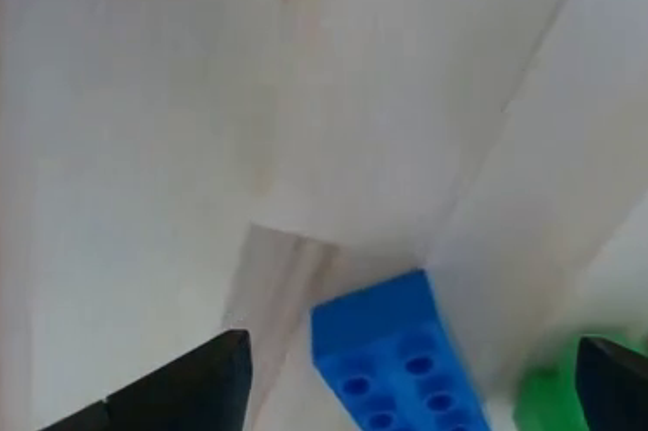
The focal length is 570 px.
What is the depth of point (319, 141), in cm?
12.0
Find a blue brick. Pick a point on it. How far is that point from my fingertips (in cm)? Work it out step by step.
Where the fingertips would meet: pixel (418, 356), depth ≈ 10.9 cm
Blue brick: pixel (402, 378), depth ≈ 13.8 cm
Ahead = object depth - fingertip depth = 13.8 - 10.9 = 2.9 cm
Right of the fingertips ≈ -0.1 cm
Down from the fingertips ≈ 1.0 cm
Total distance = √(ahead² + right² + down²) = √(2.9² + (-0.1)² + 1.0²) = 3.1 cm
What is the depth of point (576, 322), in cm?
16.3
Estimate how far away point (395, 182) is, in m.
0.128
